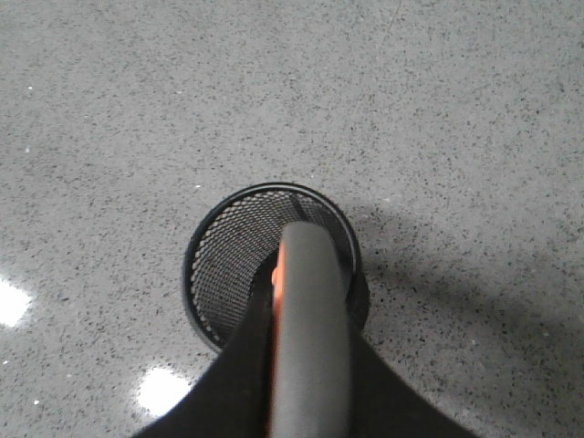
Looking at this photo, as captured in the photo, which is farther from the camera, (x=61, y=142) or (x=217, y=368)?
(x=61, y=142)

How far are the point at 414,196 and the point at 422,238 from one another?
30mm

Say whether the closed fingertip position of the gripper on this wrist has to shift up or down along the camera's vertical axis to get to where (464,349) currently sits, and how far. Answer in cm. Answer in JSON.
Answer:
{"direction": "down", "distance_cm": 5.1}

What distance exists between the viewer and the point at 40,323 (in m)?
0.34

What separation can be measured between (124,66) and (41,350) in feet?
0.82

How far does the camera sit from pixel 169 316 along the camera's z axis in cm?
31.4

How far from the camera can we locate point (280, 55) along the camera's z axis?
374 mm

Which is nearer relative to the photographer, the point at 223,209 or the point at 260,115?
the point at 223,209

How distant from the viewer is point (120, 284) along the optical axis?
1.089ft

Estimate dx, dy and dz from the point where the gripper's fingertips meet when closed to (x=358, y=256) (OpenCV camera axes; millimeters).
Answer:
(28, -10, 85)

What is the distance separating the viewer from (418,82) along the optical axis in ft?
1.10

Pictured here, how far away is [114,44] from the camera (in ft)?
1.39

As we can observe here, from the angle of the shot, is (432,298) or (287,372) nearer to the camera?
(287,372)

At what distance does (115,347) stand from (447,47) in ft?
1.07

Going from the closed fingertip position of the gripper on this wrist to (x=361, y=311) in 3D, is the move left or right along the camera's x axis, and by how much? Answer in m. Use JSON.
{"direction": "right", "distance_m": 0.041}

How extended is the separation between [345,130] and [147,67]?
0.20m

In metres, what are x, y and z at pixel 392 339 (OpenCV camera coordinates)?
(0.060, 0.080, 0.276)

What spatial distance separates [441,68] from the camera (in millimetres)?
334

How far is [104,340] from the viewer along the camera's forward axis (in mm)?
319

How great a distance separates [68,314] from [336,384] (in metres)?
0.32

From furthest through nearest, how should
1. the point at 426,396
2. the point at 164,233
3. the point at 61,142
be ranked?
the point at 61,142 → the point at 164,233 → the point at 426,396

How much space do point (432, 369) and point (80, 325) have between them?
245 millimetres

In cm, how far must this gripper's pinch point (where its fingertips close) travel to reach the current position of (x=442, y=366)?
18.1

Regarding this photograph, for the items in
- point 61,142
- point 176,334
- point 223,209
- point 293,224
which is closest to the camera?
point 293,224

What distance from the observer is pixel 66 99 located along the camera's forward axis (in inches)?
16.24

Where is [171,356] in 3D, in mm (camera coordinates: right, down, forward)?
(-84, 99, 304)

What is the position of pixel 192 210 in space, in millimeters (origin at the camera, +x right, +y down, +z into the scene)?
(-78, 1, 340)
